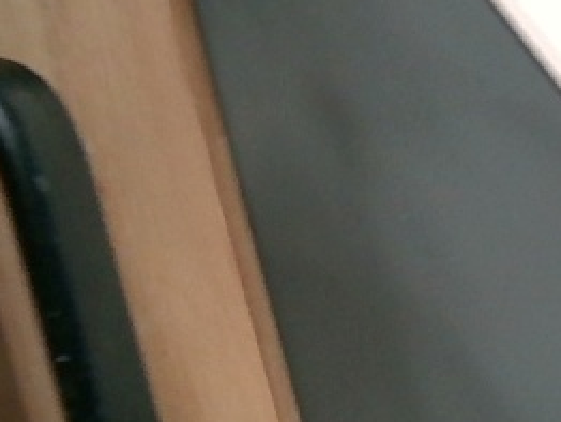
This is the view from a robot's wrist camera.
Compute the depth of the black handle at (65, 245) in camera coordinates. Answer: 11.9cm
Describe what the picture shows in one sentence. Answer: A blurry close-up shows a black object with a rounded end at the left, a light brown wood-like surface beside it, and a large flat dark grey surface on the right.
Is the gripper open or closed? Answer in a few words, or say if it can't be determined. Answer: Can't be determined
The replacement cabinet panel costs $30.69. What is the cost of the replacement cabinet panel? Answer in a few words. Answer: $30.69
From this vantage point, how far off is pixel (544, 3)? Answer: 34.5cm
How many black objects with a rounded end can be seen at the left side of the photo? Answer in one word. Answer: One
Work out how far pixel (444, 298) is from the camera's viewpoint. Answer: 39.8cm
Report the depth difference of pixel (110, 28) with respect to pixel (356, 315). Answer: -19.6cm
